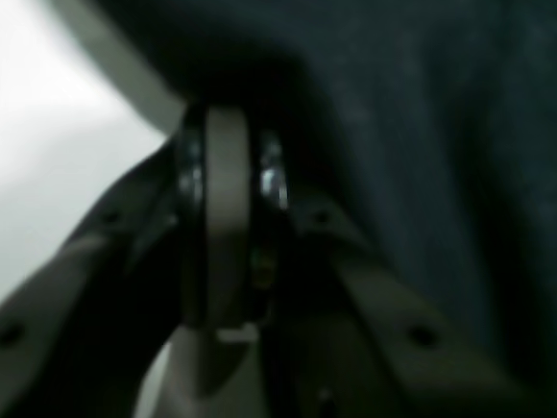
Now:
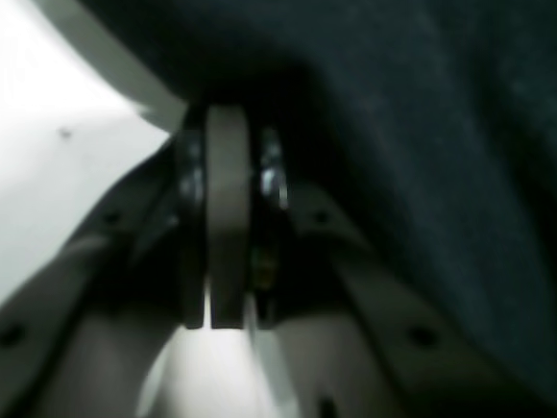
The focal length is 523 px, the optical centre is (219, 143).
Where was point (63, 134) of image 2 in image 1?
moved
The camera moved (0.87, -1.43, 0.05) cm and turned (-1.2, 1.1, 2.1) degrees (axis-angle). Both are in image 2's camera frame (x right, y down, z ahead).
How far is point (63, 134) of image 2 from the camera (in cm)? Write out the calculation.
Same point in image 1: it moved, so can't triangulate
Estimated depth ≈ 10.9 cm
